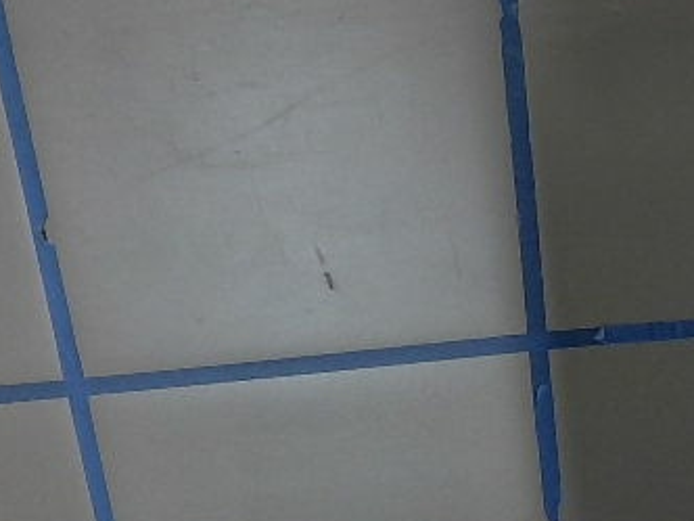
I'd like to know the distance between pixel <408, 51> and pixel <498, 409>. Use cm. Roughly 19.2 centimetres in a straight line.
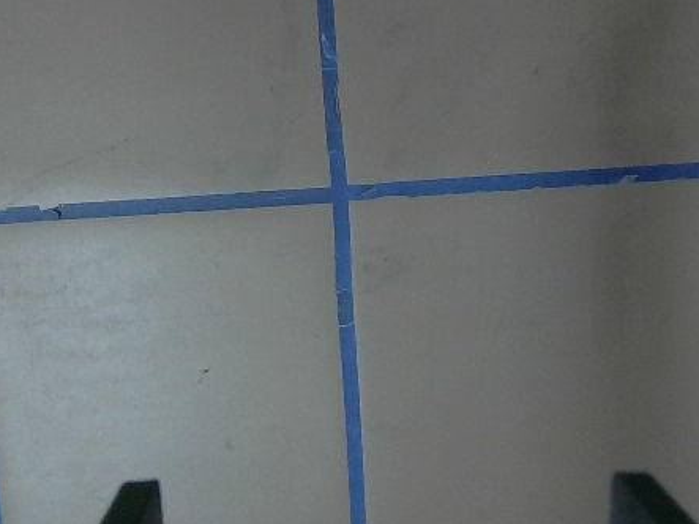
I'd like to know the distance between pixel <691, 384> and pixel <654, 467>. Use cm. Roughly 6.1 centimetres in a straight line.
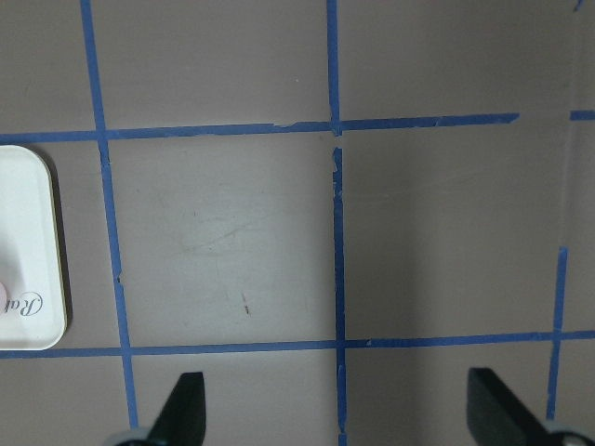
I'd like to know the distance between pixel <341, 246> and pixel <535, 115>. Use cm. Roughly 23.7 centimetres in a straight line.
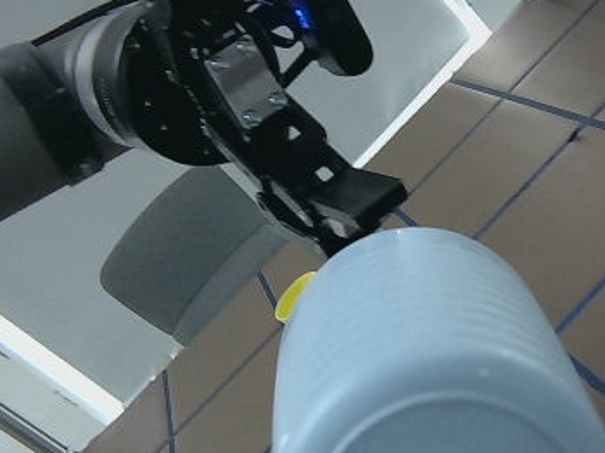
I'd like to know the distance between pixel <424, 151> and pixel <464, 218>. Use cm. Roughly 26.3 centimetres in a straight line.
